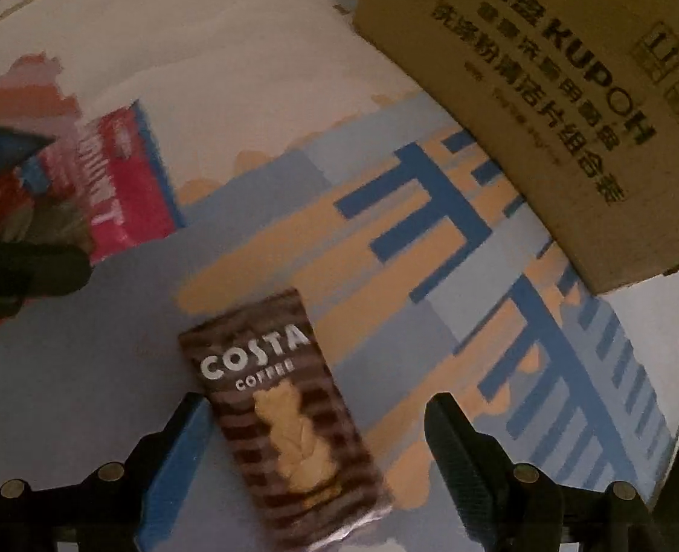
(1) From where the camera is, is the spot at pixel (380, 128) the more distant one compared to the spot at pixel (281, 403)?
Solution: yes
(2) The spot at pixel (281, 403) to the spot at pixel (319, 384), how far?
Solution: ~0.015 m
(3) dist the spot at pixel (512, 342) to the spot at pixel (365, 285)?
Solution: My estimate is 0.076 m.
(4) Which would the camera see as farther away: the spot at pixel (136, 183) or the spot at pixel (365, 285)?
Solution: The spot at pixel (365, 285) is more distant.
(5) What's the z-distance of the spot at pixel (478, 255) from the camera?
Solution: 0.170 m from the camera.
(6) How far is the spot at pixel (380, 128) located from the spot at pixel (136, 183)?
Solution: The distance is about 0.130 m.
